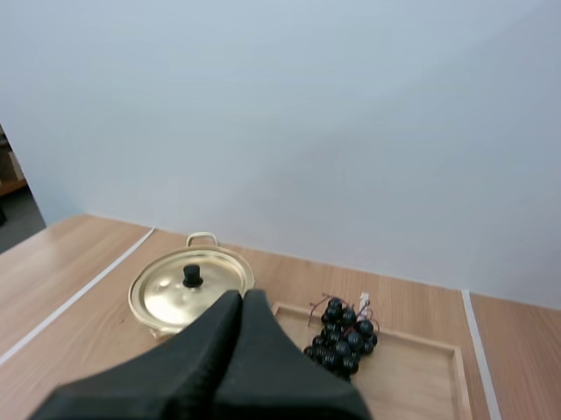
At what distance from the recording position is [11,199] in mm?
2368

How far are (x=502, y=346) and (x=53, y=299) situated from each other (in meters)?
0.685

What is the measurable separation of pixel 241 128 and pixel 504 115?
374mm

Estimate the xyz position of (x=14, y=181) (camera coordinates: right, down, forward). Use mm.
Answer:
(-1817, -216, 2279)

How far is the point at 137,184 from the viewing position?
68.5 cm

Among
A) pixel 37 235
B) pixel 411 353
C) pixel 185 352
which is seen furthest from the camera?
pixel 37 235

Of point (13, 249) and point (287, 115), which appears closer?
point (287, 115)

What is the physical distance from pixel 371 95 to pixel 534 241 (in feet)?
1.074

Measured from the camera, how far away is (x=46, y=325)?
49.5cm

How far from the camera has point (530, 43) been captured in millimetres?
393

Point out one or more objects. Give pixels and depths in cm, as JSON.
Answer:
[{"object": "pot", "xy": [175, 293], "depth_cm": 45.3}, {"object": "grapes", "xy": [344, 341], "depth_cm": 41.3}]

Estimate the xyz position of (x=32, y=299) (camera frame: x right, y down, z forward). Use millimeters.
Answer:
(-400, 139, 539)

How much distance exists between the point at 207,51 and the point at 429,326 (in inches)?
20.98

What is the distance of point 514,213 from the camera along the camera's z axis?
49.1 cm

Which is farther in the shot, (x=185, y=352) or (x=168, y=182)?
(x=168, y=182)

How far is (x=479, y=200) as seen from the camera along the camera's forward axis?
19.59 inches

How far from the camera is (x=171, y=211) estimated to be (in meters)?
0.692

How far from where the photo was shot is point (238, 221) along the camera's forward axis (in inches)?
25.73
